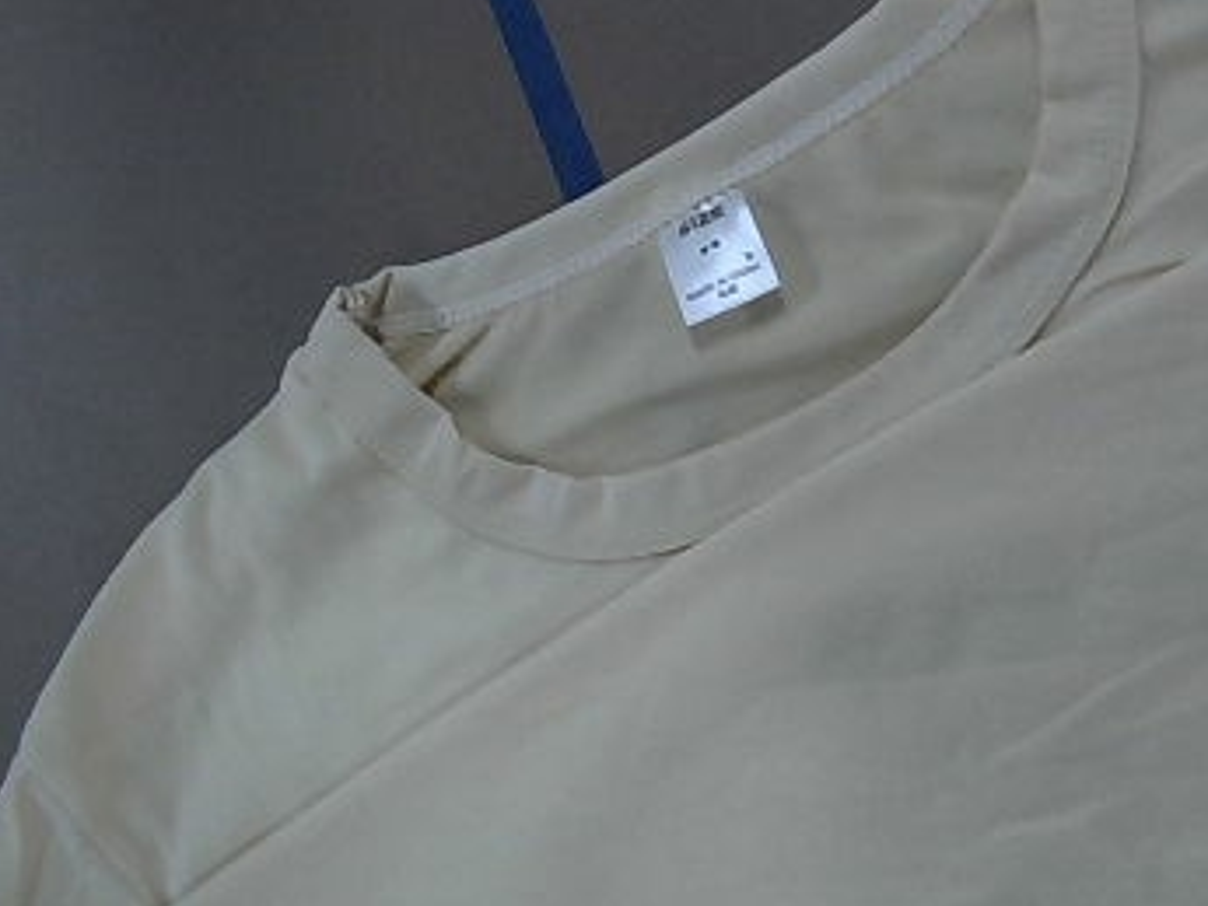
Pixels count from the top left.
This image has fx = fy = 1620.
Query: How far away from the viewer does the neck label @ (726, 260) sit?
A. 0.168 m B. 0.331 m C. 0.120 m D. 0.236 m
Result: B. 0.331 m
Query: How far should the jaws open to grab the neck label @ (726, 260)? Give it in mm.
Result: 20 mm
